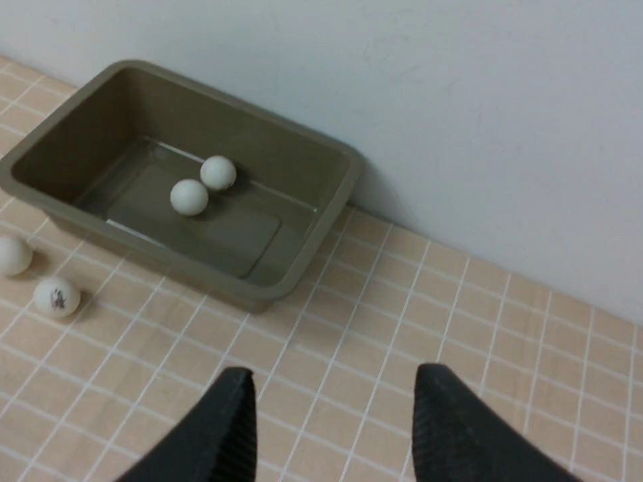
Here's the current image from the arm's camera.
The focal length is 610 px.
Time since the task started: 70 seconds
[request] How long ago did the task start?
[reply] The task started 70 seconds ago.
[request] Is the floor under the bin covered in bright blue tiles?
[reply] No, the tiles are beige.
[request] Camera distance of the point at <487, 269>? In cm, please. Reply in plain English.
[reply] Measured from the camera, the point at <487, 269> is 68.9 cm away.
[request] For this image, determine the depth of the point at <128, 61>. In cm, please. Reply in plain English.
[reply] The estimated depth of the point at <128, 61> from the camera is 68.0 cm.
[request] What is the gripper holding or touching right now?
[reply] Nothing, it looks empty.
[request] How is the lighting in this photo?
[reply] The lighting is soft and fairly even, with no harsh glare.
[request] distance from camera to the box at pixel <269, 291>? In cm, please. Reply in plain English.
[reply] The scene depth at the box at pixel <269, 291> is 52.2 cm.
